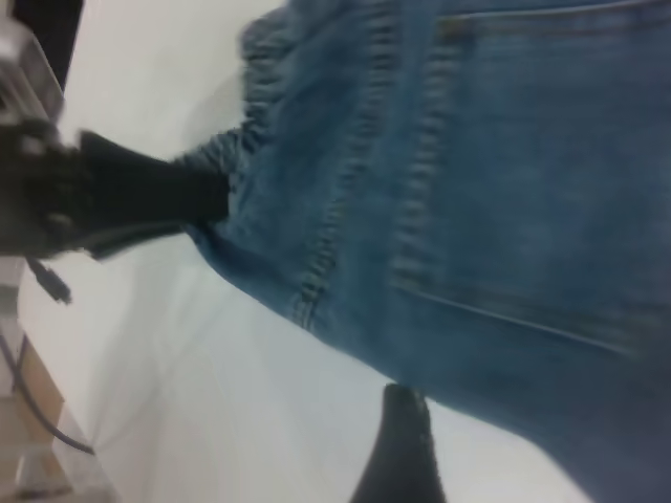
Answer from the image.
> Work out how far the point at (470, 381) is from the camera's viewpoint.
24.5 centimetres
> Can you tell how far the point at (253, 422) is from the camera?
36.9 centimetres
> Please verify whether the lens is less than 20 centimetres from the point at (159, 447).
No
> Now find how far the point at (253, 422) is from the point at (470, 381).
16.5 centimetres
